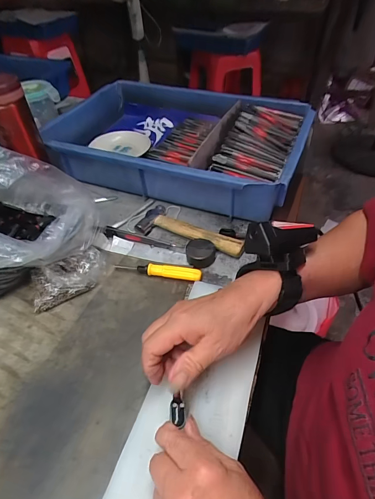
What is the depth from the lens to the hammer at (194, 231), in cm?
47.7
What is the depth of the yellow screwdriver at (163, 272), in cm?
42.1
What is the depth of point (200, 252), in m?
0.43
